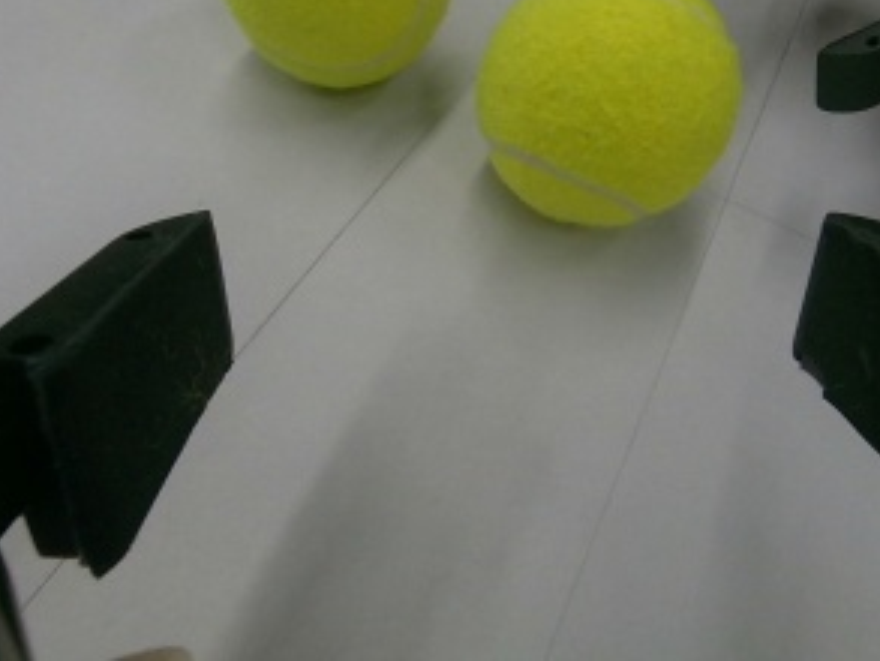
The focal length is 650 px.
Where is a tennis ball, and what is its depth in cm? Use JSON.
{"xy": [611, 67], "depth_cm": 14.2}
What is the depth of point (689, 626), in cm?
13.7
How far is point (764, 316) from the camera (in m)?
0.185
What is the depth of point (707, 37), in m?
0.147
